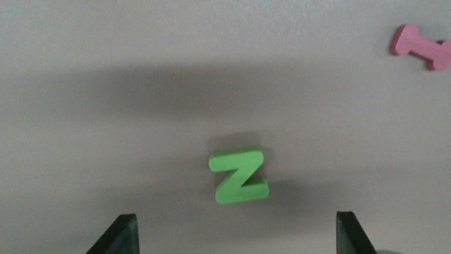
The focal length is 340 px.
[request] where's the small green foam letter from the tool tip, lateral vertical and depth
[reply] Left: 0.1 inches; up: 0.1 inches; forward: 1.2 inches.
